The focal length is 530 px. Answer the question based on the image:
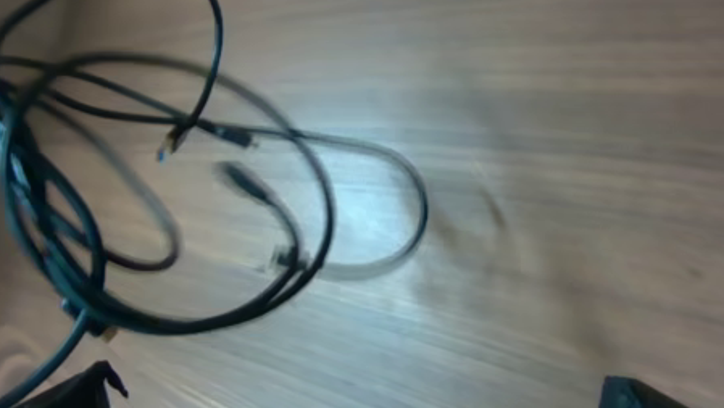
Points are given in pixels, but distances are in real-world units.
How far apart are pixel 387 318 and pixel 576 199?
0.592 feet

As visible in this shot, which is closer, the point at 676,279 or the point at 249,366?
the point at 676,279

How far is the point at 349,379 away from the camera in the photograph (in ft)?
1.484

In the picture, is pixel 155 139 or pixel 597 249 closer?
pixel 597 249

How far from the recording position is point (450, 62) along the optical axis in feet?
1.549

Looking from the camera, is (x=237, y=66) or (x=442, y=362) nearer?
(x=442, y=362)

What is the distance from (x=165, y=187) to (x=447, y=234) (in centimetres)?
37.4

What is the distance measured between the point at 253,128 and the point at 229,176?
0.060m

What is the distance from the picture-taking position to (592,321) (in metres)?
0.365

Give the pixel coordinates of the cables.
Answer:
[141,163]

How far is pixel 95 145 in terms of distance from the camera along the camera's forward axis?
2.429 ft

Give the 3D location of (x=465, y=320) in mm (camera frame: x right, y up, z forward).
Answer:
(81, -92, 412)

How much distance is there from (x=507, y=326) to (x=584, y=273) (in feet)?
0.226

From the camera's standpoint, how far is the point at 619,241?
1.207 feet

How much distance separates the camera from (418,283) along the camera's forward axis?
44.0 cm

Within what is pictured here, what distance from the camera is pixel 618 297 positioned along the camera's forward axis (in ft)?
1.181

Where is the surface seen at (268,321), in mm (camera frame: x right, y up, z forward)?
(-92, -116, 512)

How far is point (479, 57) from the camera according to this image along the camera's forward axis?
45.8 cm
